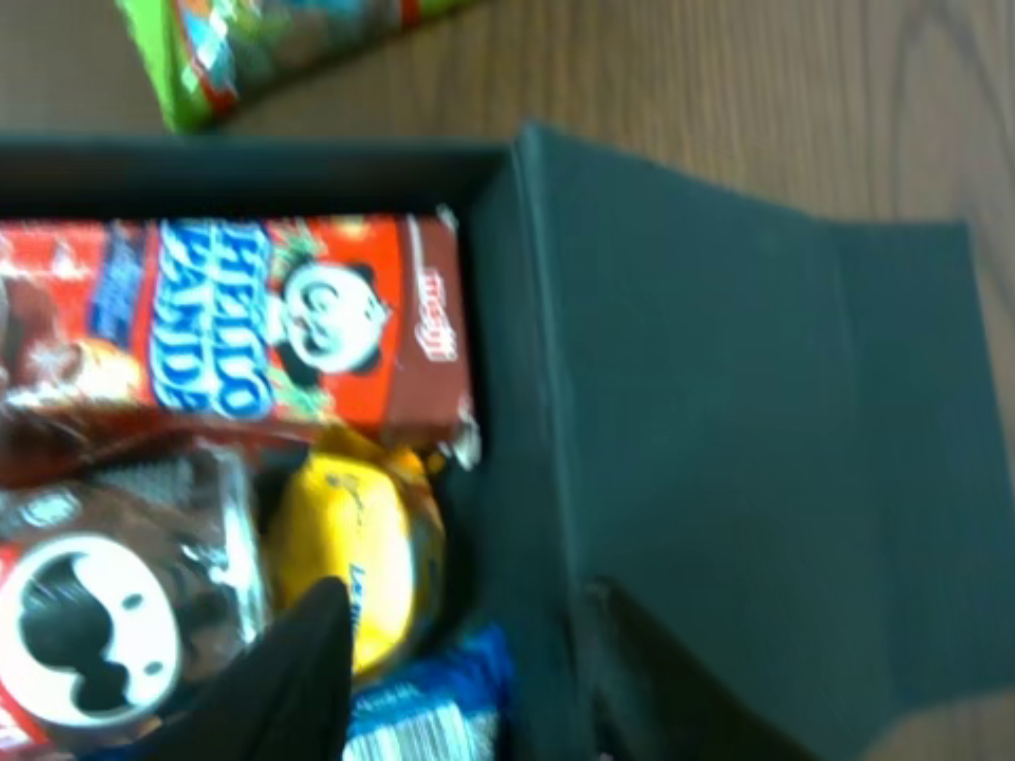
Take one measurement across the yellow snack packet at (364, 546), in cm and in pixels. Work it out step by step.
Physical size ~ 5.2 cm
Edges: (292, 478), (434, 612)
Apparent size = sqrt((434 - 292)**2 + (612 - 478)**2) = 195 px
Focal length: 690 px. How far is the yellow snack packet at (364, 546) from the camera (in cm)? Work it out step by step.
Depth = focal length * physical size / apparent size = 690 * 5.2 / 195 = 18.4 cm
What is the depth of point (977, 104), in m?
0.317
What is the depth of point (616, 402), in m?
0.176
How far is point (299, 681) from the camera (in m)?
0.072
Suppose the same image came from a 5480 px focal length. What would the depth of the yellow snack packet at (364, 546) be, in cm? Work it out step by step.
Depth = focal length * physical size / apparent size = 5480 * 5.2 / 195 = 146.1 cm
